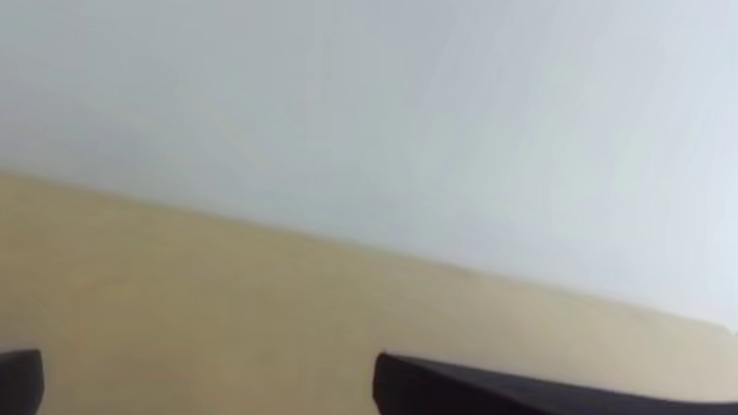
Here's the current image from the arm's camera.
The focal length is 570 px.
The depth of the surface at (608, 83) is 76.7 cm.
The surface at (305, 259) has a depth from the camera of 47.7 cm.
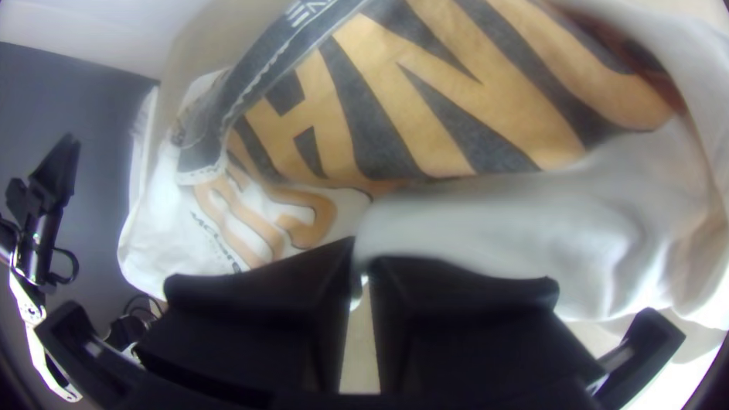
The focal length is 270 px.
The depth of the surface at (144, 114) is 67.0 cm.
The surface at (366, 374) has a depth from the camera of 16.1 cm.
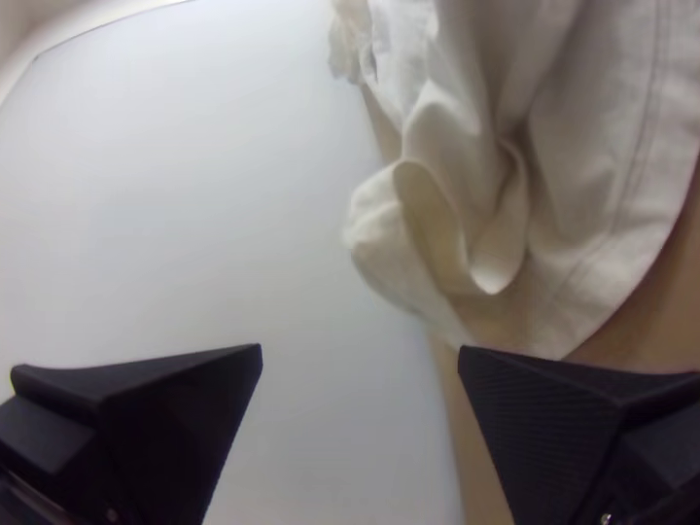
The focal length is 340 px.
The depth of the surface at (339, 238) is 50.2 cm.
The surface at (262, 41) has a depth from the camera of 74.5 cm.
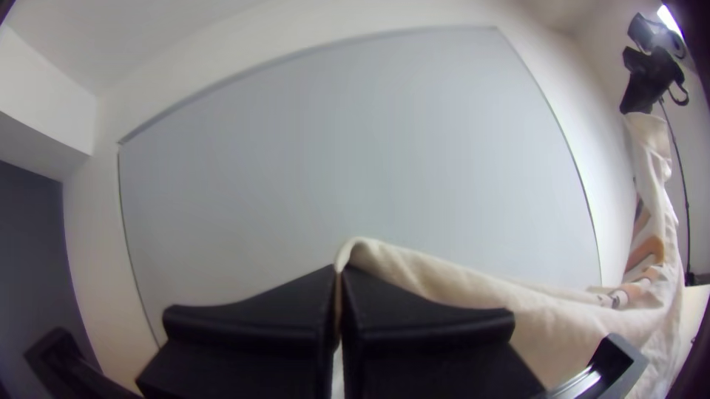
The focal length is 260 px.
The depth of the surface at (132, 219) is 73.6 cm.
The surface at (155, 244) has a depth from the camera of 72.0 cm.
